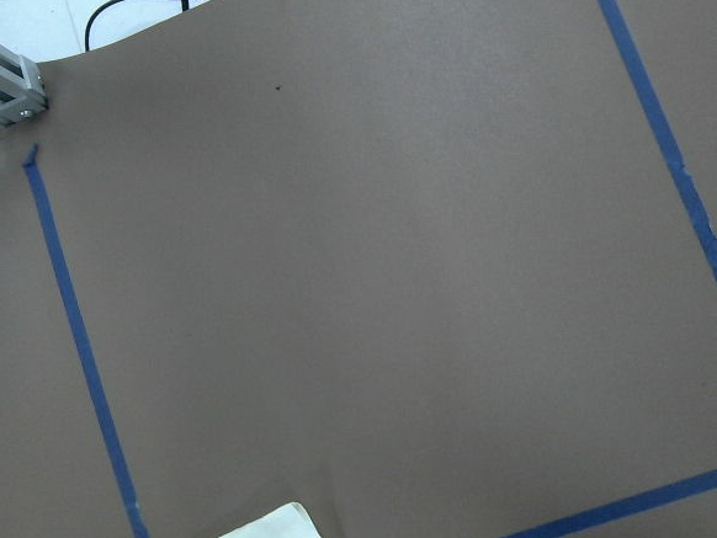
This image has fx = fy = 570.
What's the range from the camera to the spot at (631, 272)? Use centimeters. 34.1 centimeters
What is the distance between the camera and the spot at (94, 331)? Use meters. 0.390 meters
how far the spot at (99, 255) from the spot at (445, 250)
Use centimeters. 23.6 centimeters
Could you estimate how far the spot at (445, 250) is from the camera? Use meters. 0.360 meters
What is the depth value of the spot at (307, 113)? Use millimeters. 382 millimeters
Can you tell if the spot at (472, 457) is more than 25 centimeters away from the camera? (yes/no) yes
